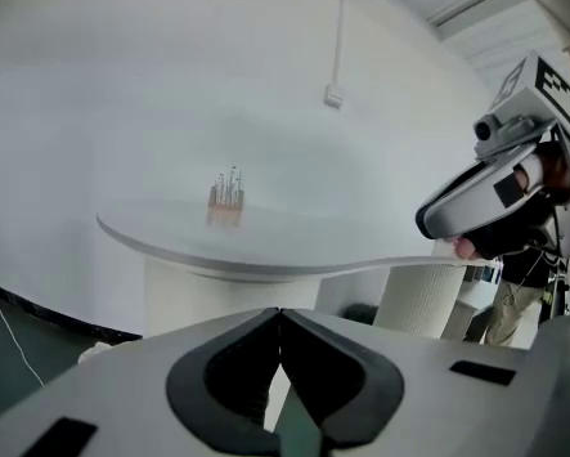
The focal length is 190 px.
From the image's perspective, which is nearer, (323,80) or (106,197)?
(106,197)

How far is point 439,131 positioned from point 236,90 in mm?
1342

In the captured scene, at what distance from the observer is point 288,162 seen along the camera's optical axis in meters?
0.790

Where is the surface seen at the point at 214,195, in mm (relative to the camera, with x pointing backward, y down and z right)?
(-561, -100, -214)

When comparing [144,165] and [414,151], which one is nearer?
[144,165]

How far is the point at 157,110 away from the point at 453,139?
1.870 m

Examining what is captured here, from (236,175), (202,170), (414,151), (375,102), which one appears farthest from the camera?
(414,151)

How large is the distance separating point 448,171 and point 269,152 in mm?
1309

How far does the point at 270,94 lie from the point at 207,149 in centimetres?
35.8

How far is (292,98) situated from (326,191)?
444 millimetres

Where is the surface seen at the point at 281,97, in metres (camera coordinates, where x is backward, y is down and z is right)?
(-0.726, -0.563, -0.018)

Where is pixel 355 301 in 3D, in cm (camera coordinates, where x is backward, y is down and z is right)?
(-105.7, 42.8, 40.5)

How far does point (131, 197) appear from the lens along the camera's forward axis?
639 mm

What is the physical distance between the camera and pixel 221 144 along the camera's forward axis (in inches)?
27.59

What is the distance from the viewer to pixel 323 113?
2.598 feet

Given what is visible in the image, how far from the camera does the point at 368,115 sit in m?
0.859

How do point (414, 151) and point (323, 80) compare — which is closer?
point (323, 80)

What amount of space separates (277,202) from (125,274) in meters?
0.716

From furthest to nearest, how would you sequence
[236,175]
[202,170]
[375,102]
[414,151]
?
[414,151] > [375,102] > [202,170] > [236,175]

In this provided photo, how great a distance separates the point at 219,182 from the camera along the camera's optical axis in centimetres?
57.0

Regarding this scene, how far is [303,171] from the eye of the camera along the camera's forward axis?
32.05 inches

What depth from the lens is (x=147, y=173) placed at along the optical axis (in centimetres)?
64.0

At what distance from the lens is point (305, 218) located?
0.843m
